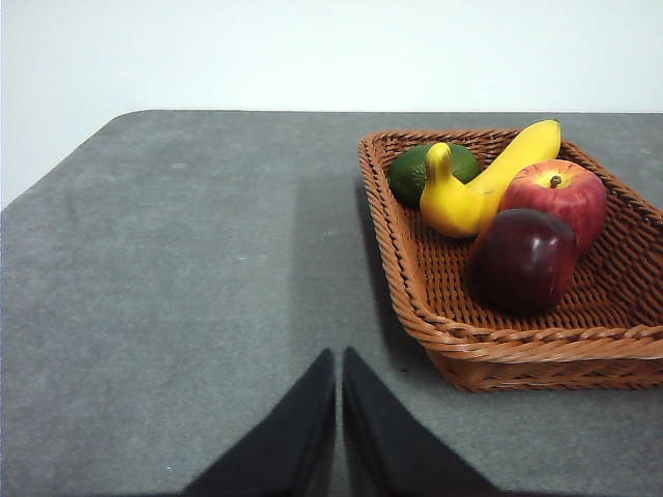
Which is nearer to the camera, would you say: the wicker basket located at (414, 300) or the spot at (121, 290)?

wicker basket located at (414, 300)

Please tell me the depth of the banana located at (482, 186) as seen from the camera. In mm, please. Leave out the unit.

360

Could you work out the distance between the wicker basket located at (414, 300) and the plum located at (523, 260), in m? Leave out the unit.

0.088

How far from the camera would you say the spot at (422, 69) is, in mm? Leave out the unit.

679

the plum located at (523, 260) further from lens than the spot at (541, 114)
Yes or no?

No

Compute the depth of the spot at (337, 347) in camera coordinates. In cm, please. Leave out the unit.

29.2

